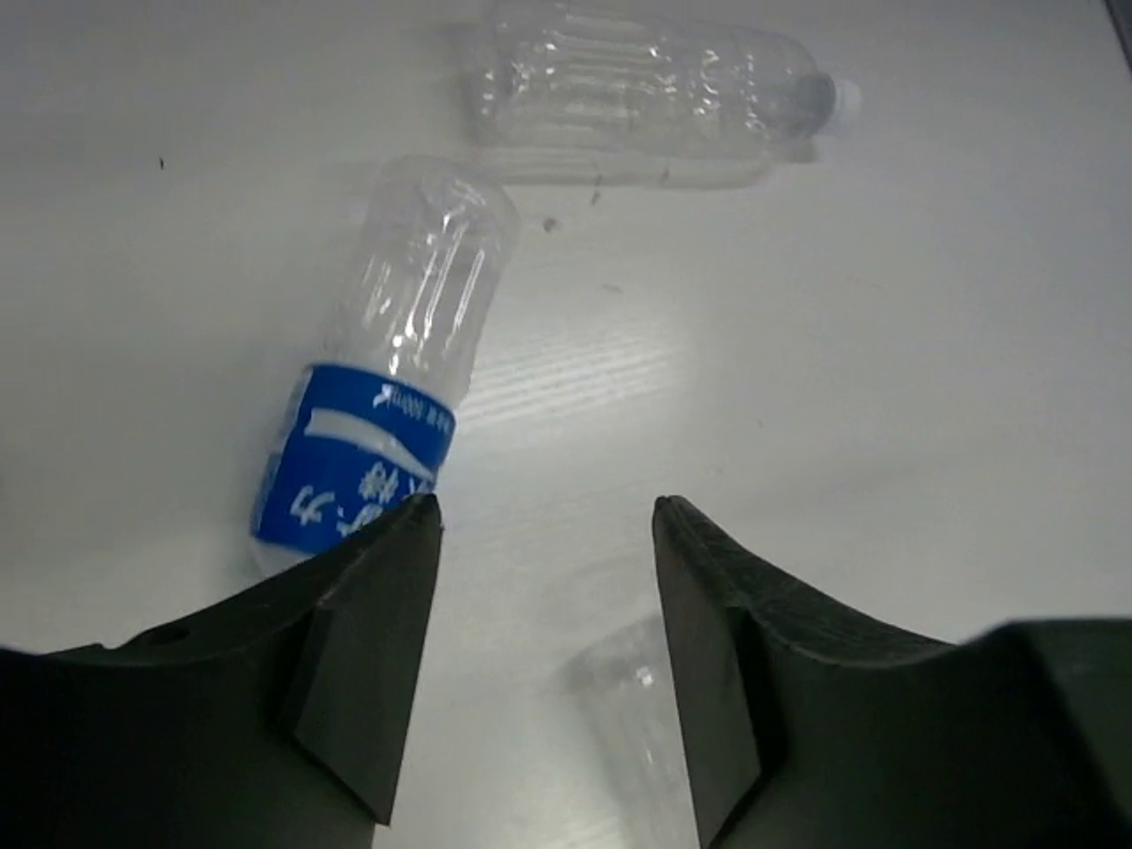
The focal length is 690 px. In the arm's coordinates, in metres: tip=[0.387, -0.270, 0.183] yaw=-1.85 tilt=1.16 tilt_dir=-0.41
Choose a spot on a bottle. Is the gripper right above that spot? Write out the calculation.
Bottle: pixel (367, 428)
Spot straight below the gripper: (451, 561)
Offset right in the image ≈ -0.039 m
Offset up in the image ≈ 0.041 m
Image right, in the arm's axes = (cos(yaw), sin(yaw)) = (cos(-1.85), sin(-1.85)) = (-0.276, -0.961)
Image up, in the arm's axes = (-sin(yaw), cos(yaw)) = (0.961, -0.276)
Move = offset right × image right + offset up × image up = -0.039 × (-0.276, -0.961) + 0.041 × (0.961, -0.276) = (0.050, 0.026) m
Goal = tip + move = (0.387, -0.270) + (0.050, 0.026) = (0.437, -0.244) m
Length of the move = √(0.050² + 0.026²) = 0.056 m
Lined up (within 0.02 m)? 0.056 ≥ 0.02, so no
